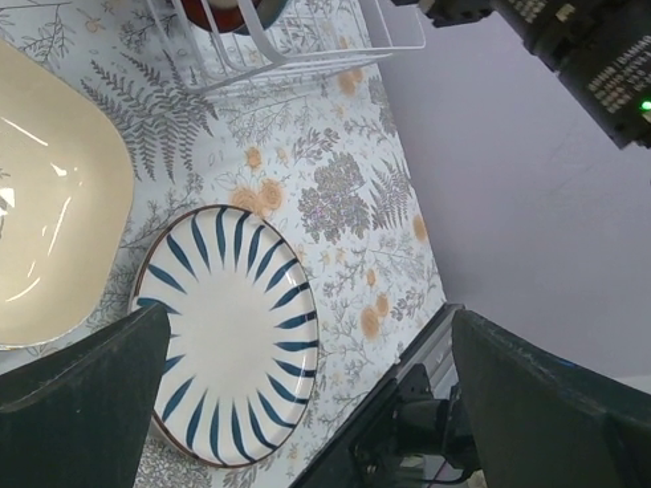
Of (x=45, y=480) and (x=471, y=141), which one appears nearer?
(x=45, y=480)

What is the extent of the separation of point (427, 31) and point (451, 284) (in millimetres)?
380

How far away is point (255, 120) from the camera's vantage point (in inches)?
19.76

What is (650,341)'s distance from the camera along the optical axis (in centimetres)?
71.0

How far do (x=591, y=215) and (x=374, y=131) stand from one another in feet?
1.027

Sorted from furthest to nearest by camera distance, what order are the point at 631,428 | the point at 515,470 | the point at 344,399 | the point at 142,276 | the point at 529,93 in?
1. the point at 529,93
2. the point at 344,399
3. the point at 142,276
4. the point at 515,470
5. the point at 631,428

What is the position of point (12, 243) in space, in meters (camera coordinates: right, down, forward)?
(-0.169, 0.000, 0.275)

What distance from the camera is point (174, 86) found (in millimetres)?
423

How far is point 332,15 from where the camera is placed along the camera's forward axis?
2.193 feet

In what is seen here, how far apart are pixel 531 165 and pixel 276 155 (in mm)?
392

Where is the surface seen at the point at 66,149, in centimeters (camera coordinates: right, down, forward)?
(-15.1, -5.5, 30.0)

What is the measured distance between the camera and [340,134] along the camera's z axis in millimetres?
630

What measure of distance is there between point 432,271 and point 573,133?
26.6 centimetres

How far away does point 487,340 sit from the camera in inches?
4.72

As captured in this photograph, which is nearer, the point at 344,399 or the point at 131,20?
the point at 131,20

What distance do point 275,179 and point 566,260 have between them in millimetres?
458

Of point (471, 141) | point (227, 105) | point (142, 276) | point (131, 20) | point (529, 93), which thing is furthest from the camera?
point (471, 141)

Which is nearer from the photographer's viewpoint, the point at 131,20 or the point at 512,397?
the point at 512,397

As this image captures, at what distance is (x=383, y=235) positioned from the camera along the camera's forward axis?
0.673 metres

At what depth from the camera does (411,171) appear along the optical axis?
80.8cm

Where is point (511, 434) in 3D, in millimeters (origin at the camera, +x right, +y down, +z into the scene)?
(38, 39, 105)

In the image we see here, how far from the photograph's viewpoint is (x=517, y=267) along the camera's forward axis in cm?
77.3

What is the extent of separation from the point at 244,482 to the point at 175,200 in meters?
0.229
